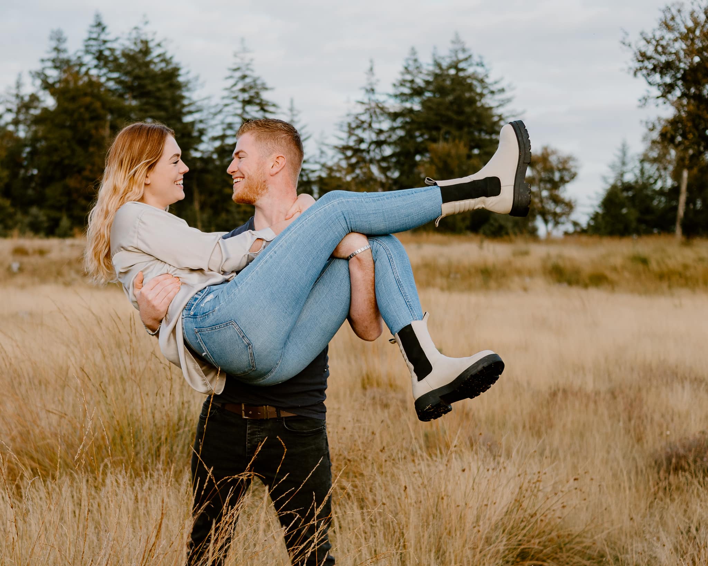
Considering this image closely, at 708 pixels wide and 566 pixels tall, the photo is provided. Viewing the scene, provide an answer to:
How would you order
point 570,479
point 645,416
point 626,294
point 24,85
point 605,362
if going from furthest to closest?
point 24,85
point 626,294
point 605,362
point 645,416
point 570,479

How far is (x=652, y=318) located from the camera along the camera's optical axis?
30.2 feet

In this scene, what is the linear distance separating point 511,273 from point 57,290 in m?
9.82

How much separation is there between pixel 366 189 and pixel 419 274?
1549cm

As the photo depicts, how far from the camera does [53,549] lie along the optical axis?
6.98 feet

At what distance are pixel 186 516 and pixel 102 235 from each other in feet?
4.38

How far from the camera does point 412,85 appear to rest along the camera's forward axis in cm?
3691

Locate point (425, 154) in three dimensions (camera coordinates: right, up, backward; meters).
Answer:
(4.31, 7.78, -35.47)

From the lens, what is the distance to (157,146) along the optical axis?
2434 millimetres

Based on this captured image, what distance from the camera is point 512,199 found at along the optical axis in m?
2.43

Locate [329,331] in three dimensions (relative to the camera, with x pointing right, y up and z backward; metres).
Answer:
(-0.09, -0.19, -2.26)

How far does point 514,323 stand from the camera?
9.12 metres

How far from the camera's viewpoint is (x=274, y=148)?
2.71 m

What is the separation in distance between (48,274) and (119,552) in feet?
44.8

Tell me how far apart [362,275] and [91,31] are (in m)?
40.8

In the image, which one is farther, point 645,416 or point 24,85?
point 24,85

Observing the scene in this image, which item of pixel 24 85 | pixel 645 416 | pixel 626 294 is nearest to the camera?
pixel 645 416

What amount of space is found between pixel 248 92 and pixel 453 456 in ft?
105

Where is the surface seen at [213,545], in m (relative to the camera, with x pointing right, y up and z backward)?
(-0.51, -0.95, -2.12)

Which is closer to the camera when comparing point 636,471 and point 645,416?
point 636,471

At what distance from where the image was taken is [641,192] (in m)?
38.4

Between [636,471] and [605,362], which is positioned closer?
[636,471]

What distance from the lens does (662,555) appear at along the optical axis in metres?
2.92
